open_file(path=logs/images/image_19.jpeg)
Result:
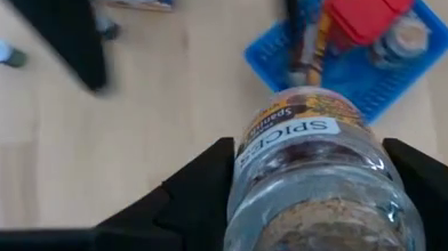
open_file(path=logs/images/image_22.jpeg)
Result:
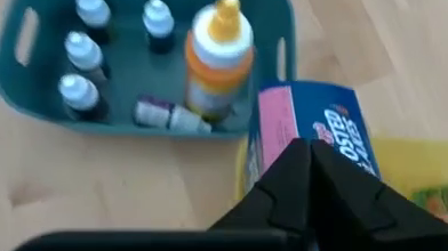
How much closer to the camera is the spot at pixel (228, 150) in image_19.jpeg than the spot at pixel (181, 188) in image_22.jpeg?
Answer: 151 millimetres.
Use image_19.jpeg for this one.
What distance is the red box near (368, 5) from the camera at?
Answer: 272 millimetres.
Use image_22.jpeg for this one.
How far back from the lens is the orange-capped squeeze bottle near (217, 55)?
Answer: 171 millimetres.
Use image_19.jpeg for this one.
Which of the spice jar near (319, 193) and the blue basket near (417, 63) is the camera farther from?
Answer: The blue basket.
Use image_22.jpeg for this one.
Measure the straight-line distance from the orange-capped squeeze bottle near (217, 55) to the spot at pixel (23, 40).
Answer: 164 millimetres.
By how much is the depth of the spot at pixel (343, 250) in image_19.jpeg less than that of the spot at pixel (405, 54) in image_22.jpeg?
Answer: 234 millimetres.
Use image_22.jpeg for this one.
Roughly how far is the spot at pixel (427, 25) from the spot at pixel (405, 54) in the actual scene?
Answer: 42 millimetres.
